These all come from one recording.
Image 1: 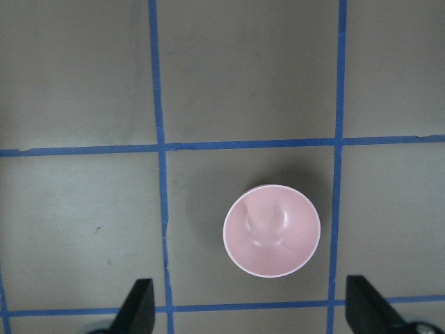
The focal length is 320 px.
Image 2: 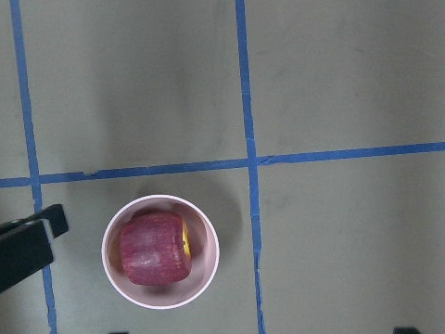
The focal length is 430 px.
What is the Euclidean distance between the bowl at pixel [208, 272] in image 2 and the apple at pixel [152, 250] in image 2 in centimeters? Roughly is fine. 7
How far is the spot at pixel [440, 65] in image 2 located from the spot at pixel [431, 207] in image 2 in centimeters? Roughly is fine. 16
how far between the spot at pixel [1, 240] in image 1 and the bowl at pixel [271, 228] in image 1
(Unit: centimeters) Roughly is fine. 38
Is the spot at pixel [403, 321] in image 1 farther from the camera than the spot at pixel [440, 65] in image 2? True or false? false
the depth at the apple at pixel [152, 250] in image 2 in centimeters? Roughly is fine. 42
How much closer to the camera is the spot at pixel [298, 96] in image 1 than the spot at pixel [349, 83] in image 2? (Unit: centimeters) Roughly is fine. 7
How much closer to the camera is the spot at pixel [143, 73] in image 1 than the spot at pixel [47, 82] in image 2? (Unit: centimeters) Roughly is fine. 7
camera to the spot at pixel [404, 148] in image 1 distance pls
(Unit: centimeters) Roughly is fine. 43
